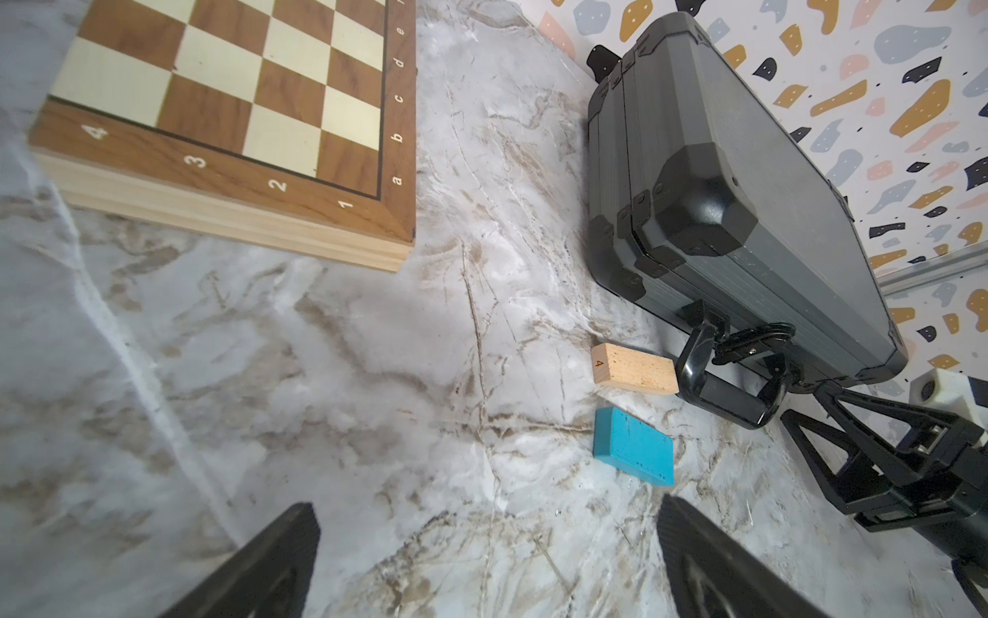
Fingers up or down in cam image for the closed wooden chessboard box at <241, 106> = up
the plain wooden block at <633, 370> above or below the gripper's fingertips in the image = above
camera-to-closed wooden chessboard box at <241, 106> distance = 5 in
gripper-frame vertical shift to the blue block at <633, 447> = down: 3 in
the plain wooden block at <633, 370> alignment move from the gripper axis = right: 4 in / down: 2 in
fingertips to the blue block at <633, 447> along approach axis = 4 in
